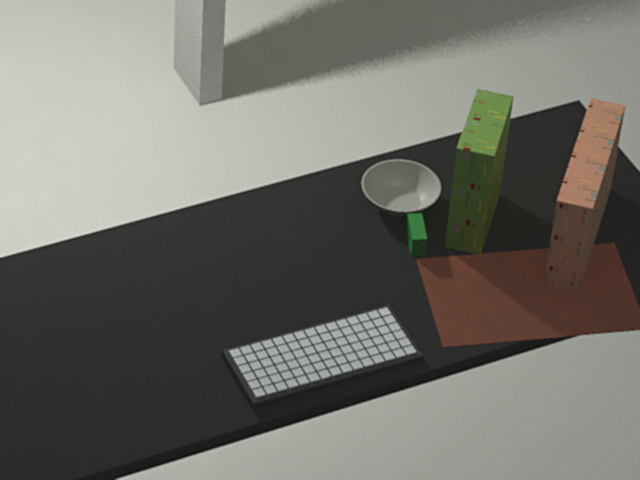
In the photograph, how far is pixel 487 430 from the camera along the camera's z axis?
505.1 cm

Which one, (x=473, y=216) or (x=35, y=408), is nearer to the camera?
(x=35, y=408)

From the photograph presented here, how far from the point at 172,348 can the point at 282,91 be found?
168.4 cm

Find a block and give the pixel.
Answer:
[416,234]

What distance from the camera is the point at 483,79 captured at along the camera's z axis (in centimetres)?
586.5

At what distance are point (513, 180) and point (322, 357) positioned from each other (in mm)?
585

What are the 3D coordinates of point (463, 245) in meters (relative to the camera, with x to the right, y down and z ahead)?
(0.243, 0.009, 4.396)

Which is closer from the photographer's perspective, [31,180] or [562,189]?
[562,189]

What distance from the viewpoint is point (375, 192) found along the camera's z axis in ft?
14.734

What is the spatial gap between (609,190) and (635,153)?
3.936 feet

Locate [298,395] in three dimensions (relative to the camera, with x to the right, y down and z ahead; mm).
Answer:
(-34, 247, 4125)

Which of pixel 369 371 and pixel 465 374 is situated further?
pixel 465 374

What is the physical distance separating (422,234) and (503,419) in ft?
2.657

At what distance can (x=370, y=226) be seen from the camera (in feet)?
14.564

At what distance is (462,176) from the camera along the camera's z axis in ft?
14.099

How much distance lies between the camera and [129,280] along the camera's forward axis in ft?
14.121

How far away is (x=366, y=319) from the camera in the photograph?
424.4 centimetres

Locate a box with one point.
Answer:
(584, 195)

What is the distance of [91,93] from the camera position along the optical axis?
5746 mm
